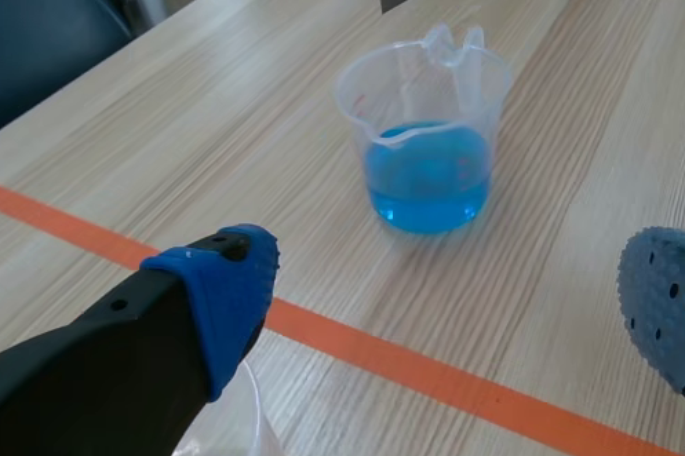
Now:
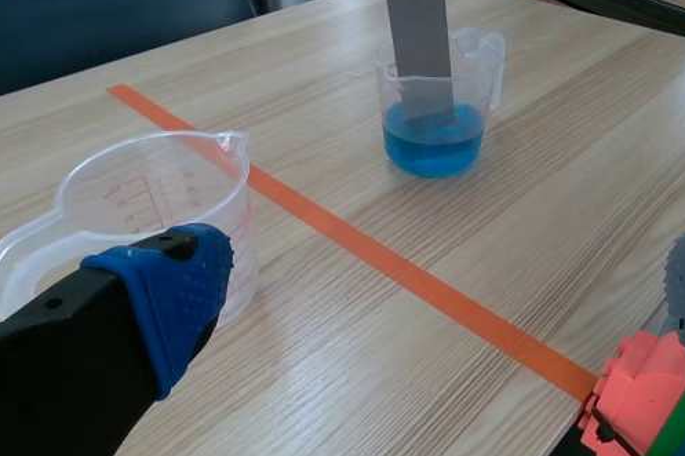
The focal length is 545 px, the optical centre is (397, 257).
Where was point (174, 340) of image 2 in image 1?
on the gripper
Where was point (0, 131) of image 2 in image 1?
out of view
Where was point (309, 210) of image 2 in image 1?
[309, 325]
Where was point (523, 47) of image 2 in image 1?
[468, 11]
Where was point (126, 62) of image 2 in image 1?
out of view
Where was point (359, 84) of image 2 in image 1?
[298, 111]
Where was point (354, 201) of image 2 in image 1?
[362, 295]
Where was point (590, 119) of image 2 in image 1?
[587, 94]
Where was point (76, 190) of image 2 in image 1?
out of view
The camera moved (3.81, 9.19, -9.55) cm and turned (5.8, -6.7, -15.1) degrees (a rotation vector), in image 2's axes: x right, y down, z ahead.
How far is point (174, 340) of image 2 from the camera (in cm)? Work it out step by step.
Same point in image 1: it moves with the camera, so can't triangulate
Depth ≈ 9.4 cm
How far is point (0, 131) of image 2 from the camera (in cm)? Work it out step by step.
Same point in image 1: out of view, so can't triangulate
Depth ≈ 47.5 cm
